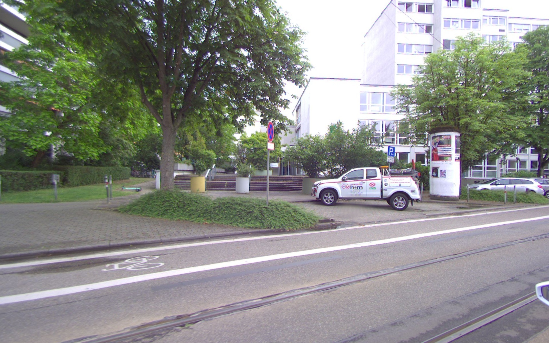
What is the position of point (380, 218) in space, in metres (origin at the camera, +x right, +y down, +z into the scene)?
(3.58, 1.50, 9.72)

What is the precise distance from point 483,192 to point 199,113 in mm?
17869

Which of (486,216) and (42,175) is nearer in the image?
(486,216)

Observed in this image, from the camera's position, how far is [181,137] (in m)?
33.1

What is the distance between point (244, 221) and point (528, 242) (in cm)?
683

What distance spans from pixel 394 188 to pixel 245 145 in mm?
15358

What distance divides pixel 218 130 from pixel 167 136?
364cm

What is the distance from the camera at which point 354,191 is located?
42.4 feet

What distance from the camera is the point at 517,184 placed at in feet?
64.5

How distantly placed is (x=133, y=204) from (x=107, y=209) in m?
0.83

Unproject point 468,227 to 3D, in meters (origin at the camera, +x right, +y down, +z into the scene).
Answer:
(5.55, 1.51, 8.15)

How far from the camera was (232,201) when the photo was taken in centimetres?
875

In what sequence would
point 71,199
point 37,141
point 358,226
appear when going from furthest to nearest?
1. point 37,141
2. point 71,199
3. point 358,226

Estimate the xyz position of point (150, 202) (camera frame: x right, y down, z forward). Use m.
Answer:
(-4.14, 0.91, 9.23)

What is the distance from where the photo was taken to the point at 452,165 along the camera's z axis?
16.4 m

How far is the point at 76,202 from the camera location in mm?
10791

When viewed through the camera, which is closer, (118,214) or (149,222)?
(149,222)

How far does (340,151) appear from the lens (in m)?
18.1

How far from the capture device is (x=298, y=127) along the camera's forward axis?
4061 centimetres

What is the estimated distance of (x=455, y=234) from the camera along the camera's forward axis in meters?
7.16

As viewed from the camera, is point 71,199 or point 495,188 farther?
point 495,188

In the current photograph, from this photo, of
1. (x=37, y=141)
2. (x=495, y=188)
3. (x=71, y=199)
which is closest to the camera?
(x=71, y=199)

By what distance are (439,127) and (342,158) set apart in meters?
5.88
